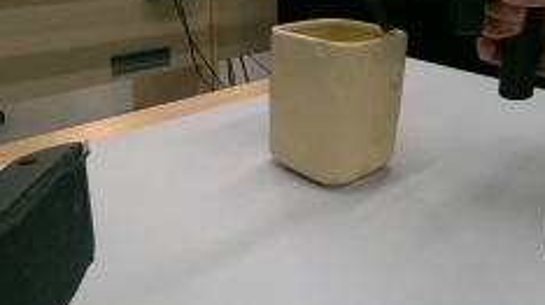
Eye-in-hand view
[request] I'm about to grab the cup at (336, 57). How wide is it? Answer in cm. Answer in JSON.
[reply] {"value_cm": 9.5}
